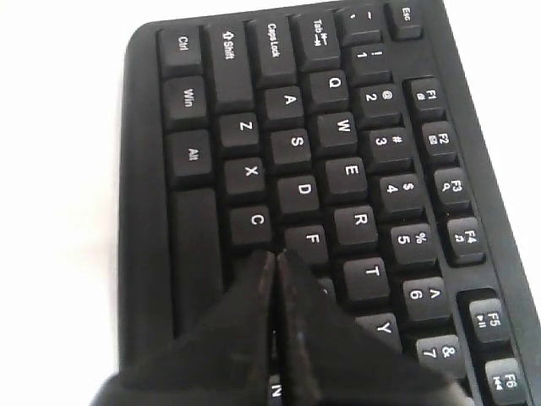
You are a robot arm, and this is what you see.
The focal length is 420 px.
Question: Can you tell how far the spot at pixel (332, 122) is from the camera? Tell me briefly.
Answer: The distance between the lens and the spot at pixel (332, 122) is 0.164 meters.

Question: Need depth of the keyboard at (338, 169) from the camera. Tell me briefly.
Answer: The keyboard at (338, 169) appears at a camera distance of 0.158 meters.

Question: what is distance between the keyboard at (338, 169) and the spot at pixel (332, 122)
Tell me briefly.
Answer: distance from the keyboard at (338, 169) to the spot at pixel (332, 122) is roughly 0.020 meters

